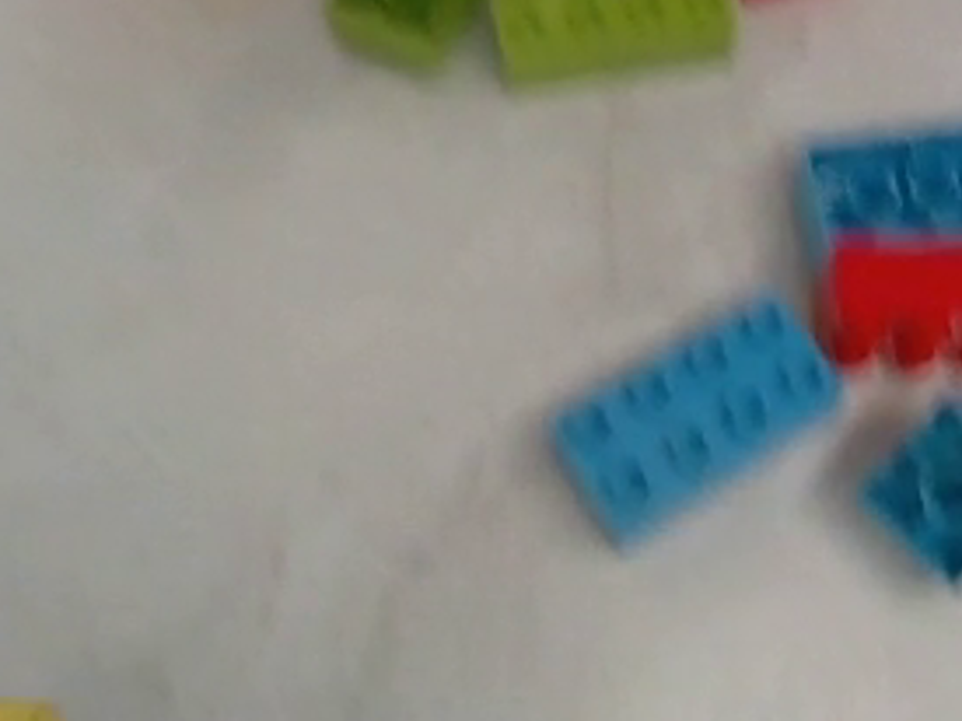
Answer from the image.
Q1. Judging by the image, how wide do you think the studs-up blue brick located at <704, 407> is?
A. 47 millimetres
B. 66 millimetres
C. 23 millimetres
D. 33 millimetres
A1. D

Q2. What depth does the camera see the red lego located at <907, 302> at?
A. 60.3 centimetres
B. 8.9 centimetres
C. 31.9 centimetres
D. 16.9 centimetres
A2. C

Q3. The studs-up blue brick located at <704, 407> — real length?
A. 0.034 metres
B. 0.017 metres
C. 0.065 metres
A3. C

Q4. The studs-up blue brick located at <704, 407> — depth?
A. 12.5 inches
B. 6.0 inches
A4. A

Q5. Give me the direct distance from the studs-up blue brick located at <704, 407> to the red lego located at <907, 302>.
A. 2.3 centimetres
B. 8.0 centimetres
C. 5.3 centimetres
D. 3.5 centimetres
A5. C

